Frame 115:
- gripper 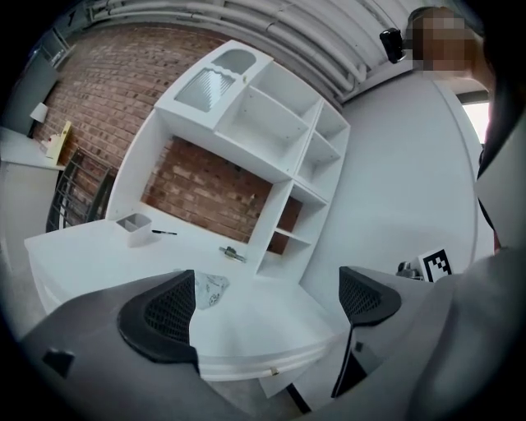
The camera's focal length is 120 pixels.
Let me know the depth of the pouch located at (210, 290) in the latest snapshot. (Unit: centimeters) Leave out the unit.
28.1

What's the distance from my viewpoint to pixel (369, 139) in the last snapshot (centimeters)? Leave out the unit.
76.1

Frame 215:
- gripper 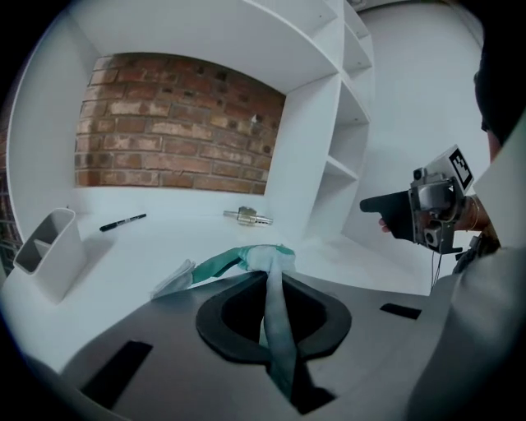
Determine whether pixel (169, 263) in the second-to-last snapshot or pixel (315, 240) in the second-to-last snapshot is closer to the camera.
pixel (169, 263) in the second-to-last snapshot

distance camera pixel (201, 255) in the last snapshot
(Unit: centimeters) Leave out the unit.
22.6

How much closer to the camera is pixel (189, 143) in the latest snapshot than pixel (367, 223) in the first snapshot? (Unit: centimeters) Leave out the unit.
25.2

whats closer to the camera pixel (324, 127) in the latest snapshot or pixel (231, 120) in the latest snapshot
pixel (324, 127) in the latest snapshot

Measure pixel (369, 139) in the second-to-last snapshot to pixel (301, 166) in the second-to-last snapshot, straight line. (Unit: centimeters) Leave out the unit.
64.5

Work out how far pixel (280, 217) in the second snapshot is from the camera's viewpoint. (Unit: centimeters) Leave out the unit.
42.1

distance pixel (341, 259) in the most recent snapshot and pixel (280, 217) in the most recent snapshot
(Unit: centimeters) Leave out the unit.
23.7

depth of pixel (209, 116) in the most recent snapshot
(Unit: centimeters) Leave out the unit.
36.2

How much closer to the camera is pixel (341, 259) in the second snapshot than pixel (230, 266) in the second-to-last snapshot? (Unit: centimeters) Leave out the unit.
23.4

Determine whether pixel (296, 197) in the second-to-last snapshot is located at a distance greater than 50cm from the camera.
Yep

